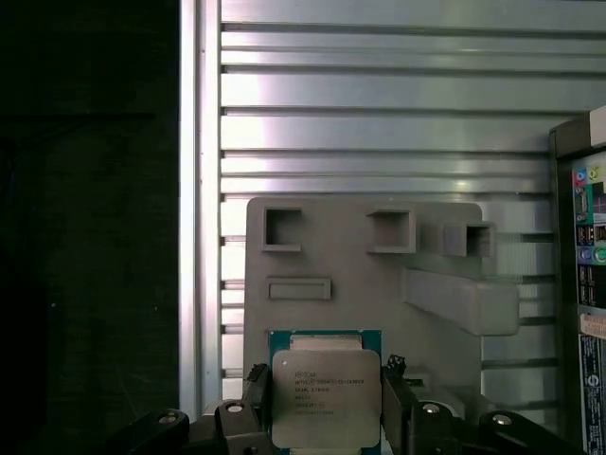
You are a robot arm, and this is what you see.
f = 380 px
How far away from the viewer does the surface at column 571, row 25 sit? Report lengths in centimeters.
about 36.3 centimeters

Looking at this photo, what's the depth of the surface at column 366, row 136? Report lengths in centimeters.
about 35.1 centimeters

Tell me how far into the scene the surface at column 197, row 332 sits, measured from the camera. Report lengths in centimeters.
about 33.9 centimeters

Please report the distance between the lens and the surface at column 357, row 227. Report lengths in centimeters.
about 34.1 centimeters

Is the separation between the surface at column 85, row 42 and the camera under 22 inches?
nope

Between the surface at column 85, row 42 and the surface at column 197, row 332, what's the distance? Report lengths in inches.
about 48.0 inches

